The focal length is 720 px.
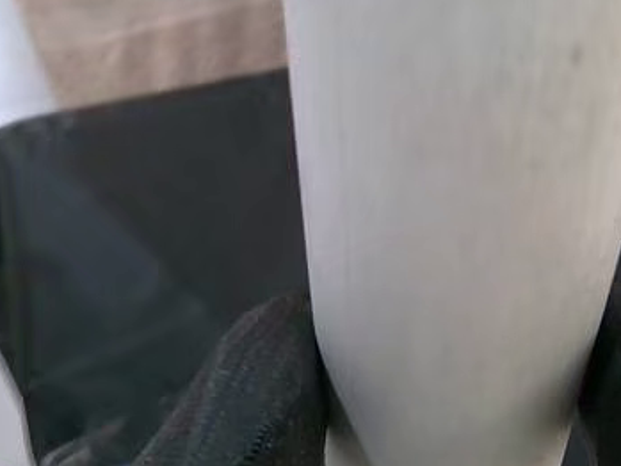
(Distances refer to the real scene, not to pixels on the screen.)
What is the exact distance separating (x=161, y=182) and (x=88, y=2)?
46.4cm

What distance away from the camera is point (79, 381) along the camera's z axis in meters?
0.257

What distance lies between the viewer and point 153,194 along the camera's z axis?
0.336 metres

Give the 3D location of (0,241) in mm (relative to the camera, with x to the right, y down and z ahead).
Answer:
(-128, 3, 314)

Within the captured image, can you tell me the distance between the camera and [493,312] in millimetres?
67

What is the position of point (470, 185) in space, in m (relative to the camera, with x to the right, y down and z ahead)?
(0.014, -0.004, 0.061)

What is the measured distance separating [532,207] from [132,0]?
29.38 inches

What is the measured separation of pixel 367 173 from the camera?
6.4 centimetres

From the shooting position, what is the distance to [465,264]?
64 millimetres

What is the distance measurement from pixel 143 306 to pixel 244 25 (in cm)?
57.3

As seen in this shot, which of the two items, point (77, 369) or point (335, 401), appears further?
point (77, 369)

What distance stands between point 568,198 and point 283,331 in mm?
34

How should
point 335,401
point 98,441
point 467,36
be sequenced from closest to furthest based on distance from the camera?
point 467,36 → point 335,401 → point 98,441

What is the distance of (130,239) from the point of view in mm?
313

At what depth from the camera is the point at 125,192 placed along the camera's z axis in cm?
33.7

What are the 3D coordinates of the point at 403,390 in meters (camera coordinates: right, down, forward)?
(0.010, 0.017, 0.075)

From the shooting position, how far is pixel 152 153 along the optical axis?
36.0 centimetres

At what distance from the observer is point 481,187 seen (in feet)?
0.199

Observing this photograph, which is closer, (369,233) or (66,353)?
(369,233)

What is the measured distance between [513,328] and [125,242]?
261 mm

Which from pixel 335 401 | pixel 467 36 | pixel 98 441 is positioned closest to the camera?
pixel 467 36

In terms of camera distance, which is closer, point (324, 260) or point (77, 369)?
point (324, 260)

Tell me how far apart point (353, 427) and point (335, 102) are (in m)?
0.039
